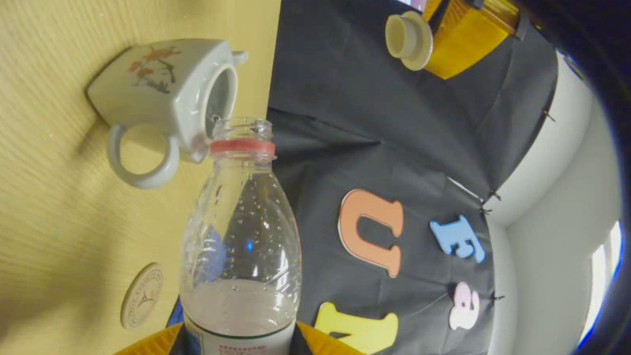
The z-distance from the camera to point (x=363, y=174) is 34.2 in.
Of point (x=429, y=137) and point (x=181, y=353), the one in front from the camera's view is point (x=181, y=353).
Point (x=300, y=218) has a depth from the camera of 30.3 in.
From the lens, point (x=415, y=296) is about 30.5 in away.
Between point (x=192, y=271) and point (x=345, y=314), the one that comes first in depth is point (x=192, y=271).
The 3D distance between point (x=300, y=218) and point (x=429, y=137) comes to 25.9 in.
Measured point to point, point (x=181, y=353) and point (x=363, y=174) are 32.4 in apart.
